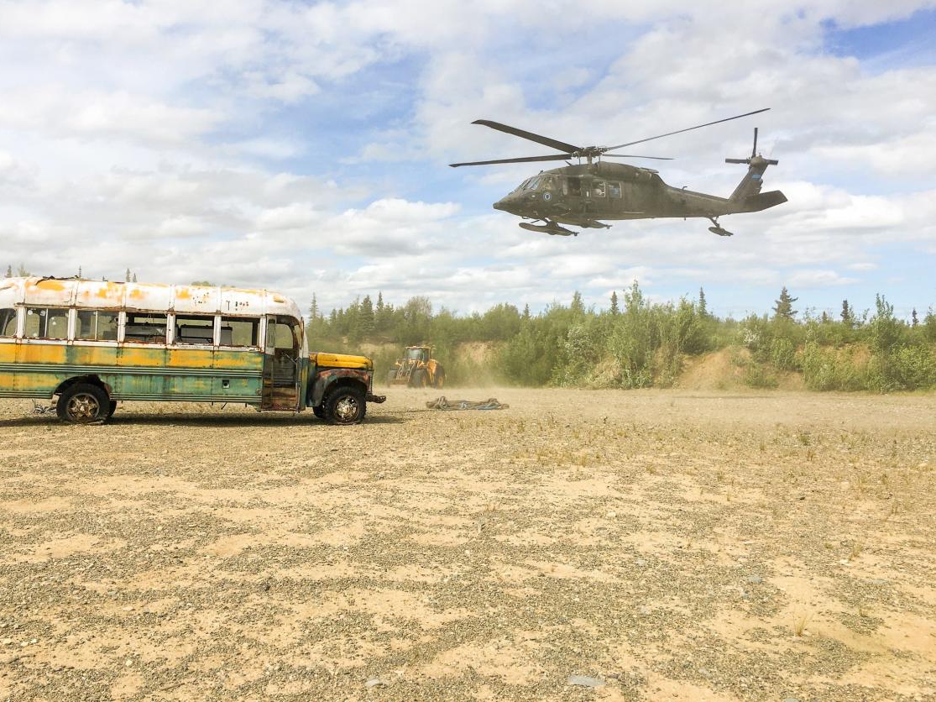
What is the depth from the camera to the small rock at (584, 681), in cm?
439.5
